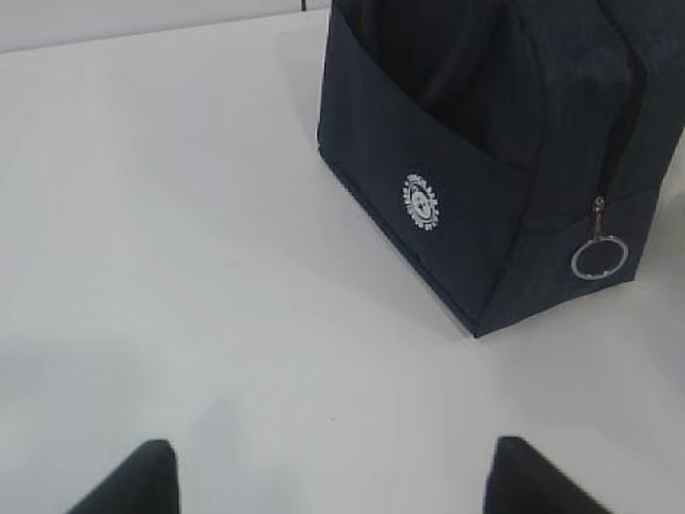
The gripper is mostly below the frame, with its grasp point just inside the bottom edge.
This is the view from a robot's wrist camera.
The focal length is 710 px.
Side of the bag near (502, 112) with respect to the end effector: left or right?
right
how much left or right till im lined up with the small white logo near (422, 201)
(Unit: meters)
right: 0.059
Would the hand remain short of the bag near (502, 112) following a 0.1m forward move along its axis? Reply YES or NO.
YES.
